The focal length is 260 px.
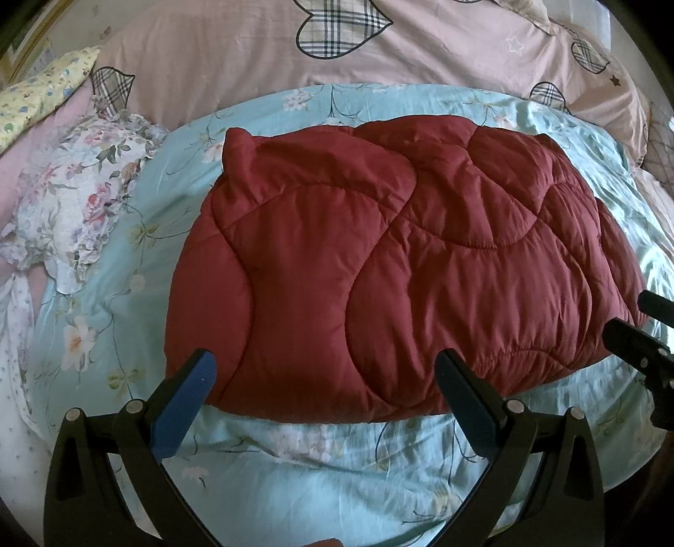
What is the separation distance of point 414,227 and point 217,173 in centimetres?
35.7

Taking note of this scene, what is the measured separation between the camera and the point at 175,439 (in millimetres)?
64

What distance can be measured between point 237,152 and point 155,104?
44.6 cm

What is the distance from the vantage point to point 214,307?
0.169 m

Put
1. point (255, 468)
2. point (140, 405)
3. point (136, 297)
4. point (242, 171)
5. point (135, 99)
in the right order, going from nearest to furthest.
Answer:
point (140, 405), point (255, 468), point (242, 171), point (136, 297), point (135, 99)

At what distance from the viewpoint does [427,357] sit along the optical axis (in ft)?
0.446

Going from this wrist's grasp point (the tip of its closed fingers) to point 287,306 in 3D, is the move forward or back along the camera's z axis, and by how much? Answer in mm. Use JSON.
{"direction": "forward", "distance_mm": 27}

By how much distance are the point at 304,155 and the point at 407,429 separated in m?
0.256

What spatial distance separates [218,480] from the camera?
0.498 feet

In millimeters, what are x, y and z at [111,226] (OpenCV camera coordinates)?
(-411, -94, 371)

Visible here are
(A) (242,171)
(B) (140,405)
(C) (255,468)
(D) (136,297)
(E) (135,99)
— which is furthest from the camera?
(E) (135,99)

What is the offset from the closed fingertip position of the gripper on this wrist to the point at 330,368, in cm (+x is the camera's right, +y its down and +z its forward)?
(0.3, 1.8, 1.1)

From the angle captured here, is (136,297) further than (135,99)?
No

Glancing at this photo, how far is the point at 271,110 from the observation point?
43.0 centimetres

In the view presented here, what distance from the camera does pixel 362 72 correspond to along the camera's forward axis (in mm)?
417

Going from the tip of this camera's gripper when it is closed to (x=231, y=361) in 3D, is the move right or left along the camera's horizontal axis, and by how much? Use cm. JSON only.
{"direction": "left", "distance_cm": 5.8}

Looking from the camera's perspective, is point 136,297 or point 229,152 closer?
point 229,152

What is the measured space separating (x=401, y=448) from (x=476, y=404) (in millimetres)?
150

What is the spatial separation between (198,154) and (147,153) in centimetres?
18.7

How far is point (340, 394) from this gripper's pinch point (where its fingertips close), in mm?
37

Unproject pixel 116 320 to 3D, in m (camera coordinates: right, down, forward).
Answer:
(-0.276, 0.060, 0.260)

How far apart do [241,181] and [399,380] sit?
20.4cm

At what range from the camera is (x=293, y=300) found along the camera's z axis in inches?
6.24

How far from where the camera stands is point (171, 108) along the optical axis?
434 mm

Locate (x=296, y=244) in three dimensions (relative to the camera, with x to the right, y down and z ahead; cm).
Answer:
(-1.9, -2.1, 17.5)

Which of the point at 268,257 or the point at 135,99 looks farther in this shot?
the point at 135,99

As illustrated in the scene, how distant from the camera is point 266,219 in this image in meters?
0.191
